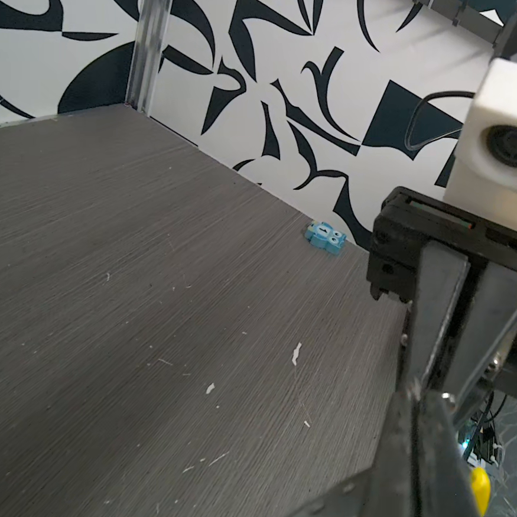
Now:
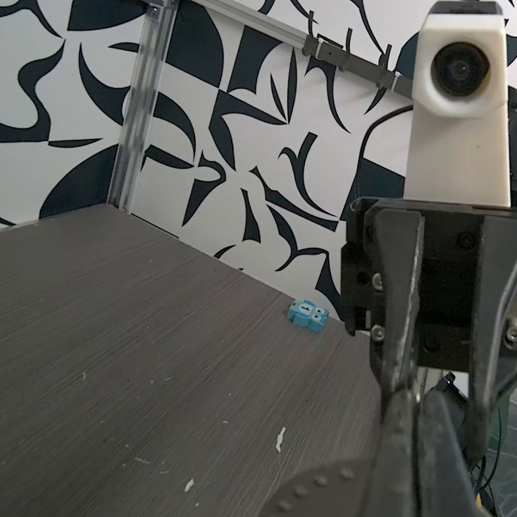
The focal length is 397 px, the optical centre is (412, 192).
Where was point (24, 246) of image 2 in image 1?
[44, 141]
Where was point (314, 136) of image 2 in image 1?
[340, 51]
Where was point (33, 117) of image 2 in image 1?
[44, 3]
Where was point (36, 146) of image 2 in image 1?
[50, 36]
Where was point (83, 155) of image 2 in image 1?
[99, 50]
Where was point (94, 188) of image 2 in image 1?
[112, 86]
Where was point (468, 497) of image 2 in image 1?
on the gripper
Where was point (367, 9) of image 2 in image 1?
out of view
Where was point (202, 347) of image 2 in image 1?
[222, 259]
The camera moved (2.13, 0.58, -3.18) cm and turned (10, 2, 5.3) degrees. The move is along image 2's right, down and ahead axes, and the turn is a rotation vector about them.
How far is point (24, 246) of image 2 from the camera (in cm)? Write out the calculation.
In image 1: (44, 141)
Lens distortion: small
Corrected for the turn = (44, 141) rotated by (-10, -2, -5.3) degrees = (17, 246)
Parallax in x = 17 - 24 = -7 px, too small to triangulate
Estimated depth: about 62.4 cm
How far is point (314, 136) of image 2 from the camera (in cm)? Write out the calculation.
In image 1: (340, 51)
Lens distortion: small, but non-square pixels can throw off triangulation
Estimated depth: about 79.9 cm
